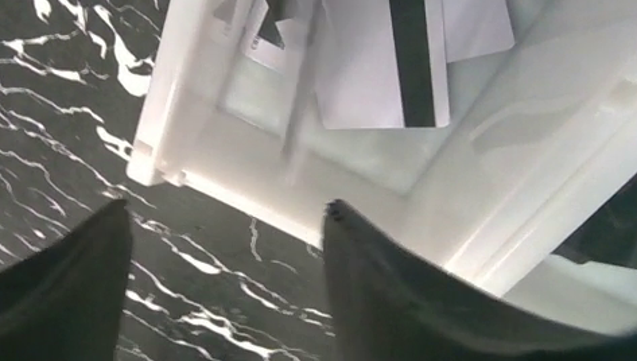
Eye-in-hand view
- Find the distance between the surface at (589, 35) and the camera. [centimeters] Tell me briefly.
- I'd say 17.2 cm.
- Pick the nearer of the surface at (392, 204) and the surface at (598, 30). Tell me briefly.
- Going with the surface at (598, 30).
- Compute the depth of the surface at (634, 272) in camera coordinates. [centimeters] Tell me briefly.
- Depth: 27.6 cm.
- how about the surface at (330, 139), is it farther than 50 cm from the camera
Reply YES or NO.
- NO
- The surface at (543, 86) is how far from the camera, in centimeters? Tell me briefly.
- Estimated at 18.7 cm.
